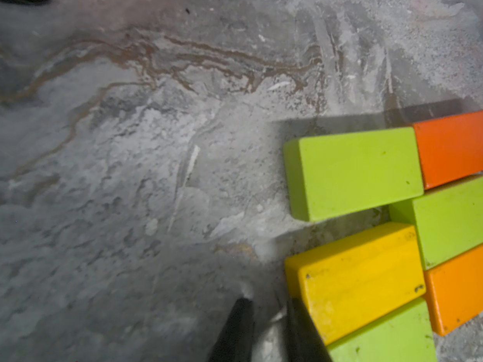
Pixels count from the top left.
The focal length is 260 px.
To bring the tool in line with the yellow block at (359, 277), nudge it right.
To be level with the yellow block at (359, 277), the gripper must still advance 1 cm.
